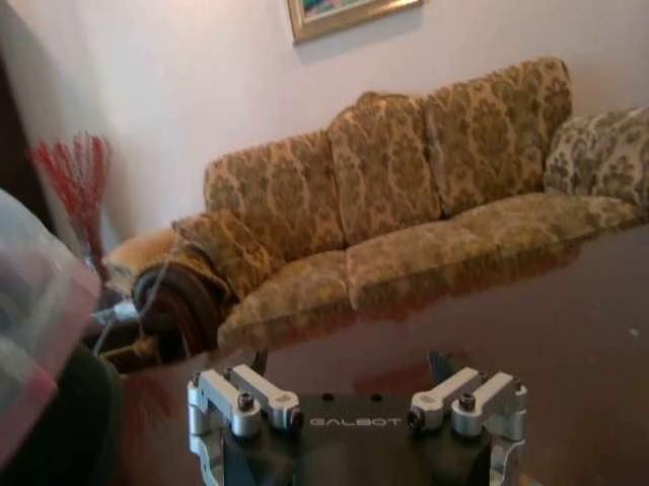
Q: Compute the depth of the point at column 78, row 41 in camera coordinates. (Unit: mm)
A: Around 2050 millimeters.
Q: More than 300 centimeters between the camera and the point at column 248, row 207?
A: No.
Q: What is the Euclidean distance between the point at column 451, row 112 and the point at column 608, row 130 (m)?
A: Roughly 0.659 meters.
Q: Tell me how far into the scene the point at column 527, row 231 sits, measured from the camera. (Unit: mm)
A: Approximately 1216 millimeters.
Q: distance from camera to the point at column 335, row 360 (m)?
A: Estimated at 0.673 meters.
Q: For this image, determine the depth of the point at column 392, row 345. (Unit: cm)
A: The depth is 65.7 centimeters.
